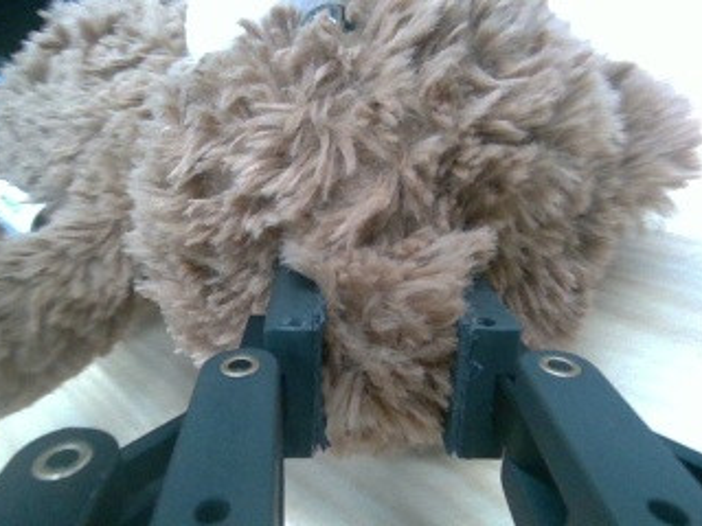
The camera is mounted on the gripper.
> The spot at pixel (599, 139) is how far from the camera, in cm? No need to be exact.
9
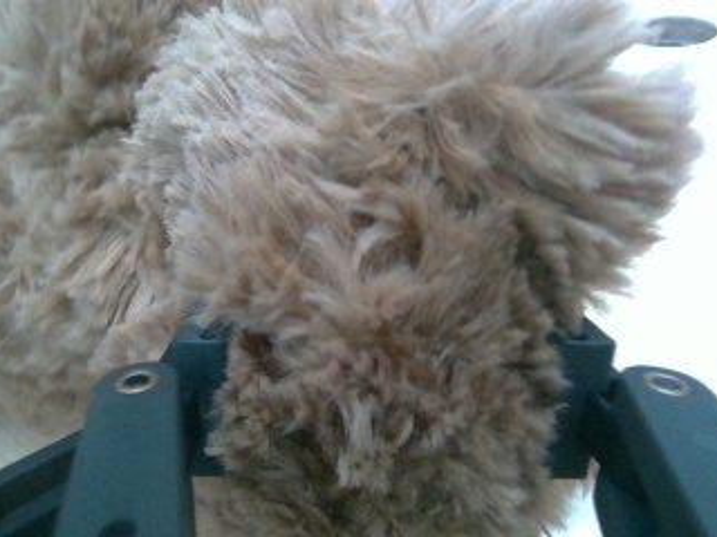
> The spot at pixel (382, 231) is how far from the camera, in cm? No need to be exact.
7
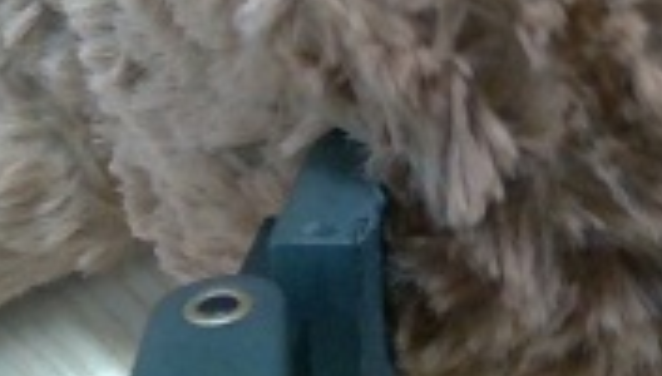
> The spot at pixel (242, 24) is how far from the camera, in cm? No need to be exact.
9
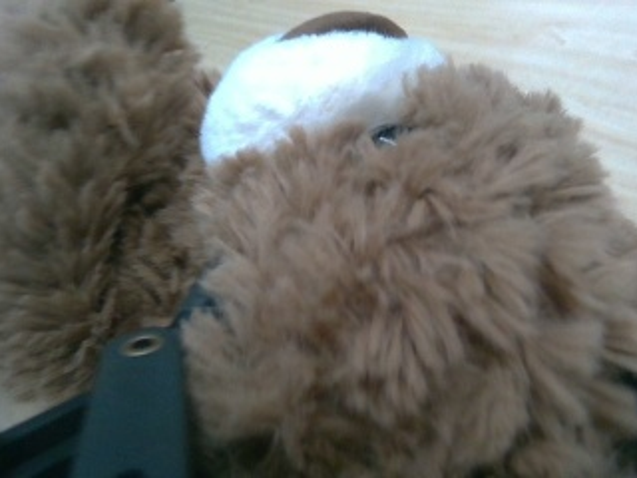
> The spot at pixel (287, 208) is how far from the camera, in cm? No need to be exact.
8
